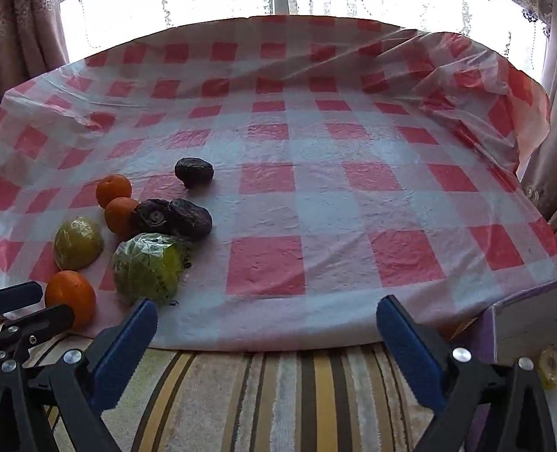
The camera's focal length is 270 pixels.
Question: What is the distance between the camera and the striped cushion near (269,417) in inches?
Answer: 4.4

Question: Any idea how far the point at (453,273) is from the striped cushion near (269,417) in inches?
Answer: 6.8

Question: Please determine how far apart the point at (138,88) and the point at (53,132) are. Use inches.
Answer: 8.5

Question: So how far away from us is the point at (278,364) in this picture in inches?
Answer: 5.9

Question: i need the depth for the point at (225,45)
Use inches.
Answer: 20.0

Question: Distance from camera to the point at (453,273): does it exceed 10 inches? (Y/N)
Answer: N

